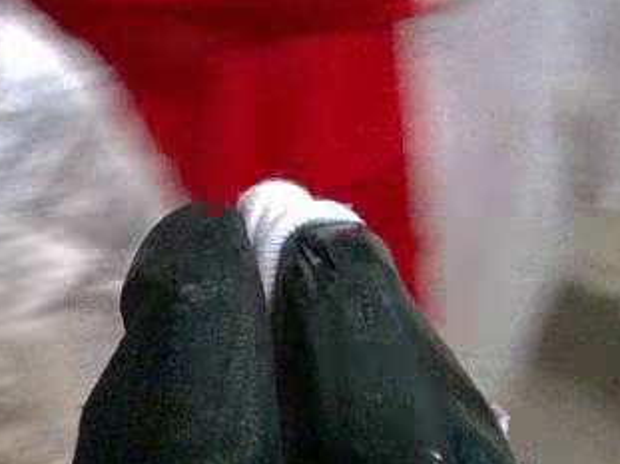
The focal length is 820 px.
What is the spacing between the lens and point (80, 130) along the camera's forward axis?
0.309 meters

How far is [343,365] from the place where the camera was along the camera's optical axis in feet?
0.221

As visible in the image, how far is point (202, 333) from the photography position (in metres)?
0.067

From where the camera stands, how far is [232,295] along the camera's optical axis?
0.072 metres

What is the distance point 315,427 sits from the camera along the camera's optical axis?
0.066 meters

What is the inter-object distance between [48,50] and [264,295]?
29.2 cm

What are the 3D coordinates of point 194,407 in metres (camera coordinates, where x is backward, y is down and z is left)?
(-0.062, 0.013, 0.009)

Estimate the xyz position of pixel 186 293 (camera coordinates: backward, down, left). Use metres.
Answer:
(-0.071, 0.005, 0.011)

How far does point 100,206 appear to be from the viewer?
33.1 centimetres

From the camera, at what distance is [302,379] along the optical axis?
7.1cm

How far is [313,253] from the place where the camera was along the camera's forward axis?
79 millimetres

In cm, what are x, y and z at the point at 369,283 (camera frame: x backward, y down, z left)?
(-7.5, 0.5, -0.5)

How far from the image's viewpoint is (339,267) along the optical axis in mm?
77
